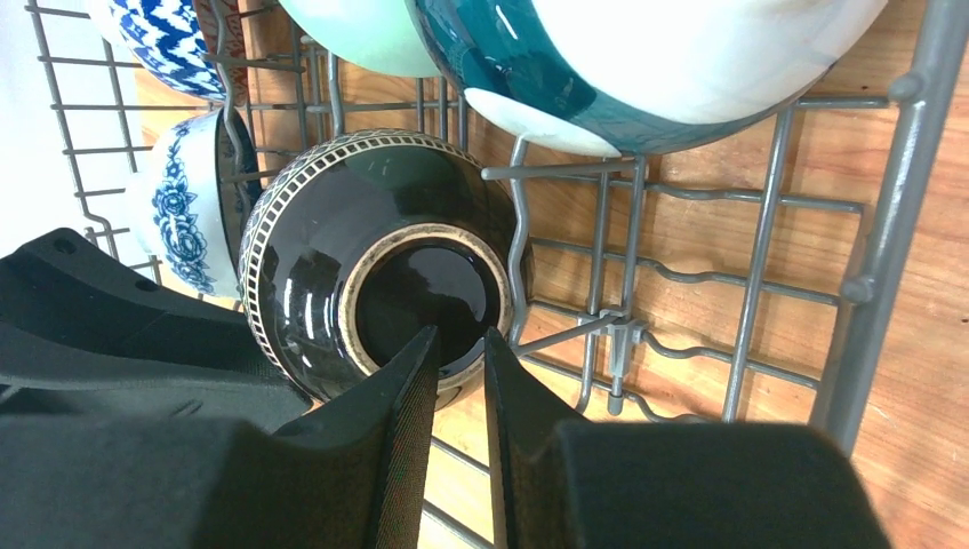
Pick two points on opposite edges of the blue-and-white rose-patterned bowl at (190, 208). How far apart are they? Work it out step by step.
Real size: about 8.8 cm
Opposite edges: (175, 274), (211, 114)
Apparent size = sqrt((211 - 175)^2 + (274 - 114)^2) = 164 px
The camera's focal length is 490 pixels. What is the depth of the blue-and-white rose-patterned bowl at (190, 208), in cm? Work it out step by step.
Distance = focal length * real size / apparent size = 490 * 8.8 / 164 = 26.3 cm
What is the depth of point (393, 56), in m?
0.17
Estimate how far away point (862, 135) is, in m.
0.14
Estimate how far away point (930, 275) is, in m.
0.14
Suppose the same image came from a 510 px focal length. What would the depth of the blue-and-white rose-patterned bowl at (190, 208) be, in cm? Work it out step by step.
Distance = focal length * real size / apparent size = 510 * 8.8 / 164 = 27.4 cm
